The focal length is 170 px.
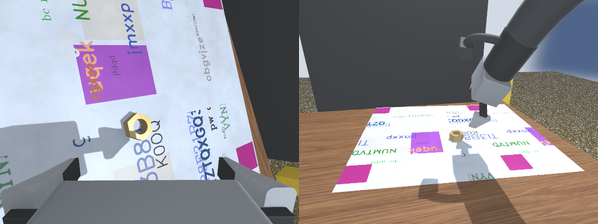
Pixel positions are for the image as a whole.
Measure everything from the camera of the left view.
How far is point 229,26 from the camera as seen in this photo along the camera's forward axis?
595mm

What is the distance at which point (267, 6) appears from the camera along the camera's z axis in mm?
490

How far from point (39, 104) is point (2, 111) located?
0.032 metres

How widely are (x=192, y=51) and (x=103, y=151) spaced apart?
0.223 metres

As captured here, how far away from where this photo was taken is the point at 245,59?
58.2 centimetres

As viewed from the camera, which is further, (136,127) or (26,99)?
(136,127)

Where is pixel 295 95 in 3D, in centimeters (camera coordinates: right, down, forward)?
(42.2, -4.7, 49.5)

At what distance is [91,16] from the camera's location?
22.3 cm

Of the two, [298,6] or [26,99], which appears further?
[298,6]

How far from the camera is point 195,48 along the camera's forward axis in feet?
0.995

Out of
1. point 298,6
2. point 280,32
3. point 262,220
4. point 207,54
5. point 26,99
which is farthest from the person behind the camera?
point 280,32

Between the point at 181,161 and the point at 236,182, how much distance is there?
204 mm

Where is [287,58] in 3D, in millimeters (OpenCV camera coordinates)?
(391, -152, 485)

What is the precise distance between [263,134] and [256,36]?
328 millimetres

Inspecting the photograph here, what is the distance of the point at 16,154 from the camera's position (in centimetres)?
17.2

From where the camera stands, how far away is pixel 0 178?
0.164m

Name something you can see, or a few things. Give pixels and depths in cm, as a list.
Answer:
- nut [144, 126]: 23.0 cm

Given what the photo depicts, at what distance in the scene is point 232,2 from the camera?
564 millimetres
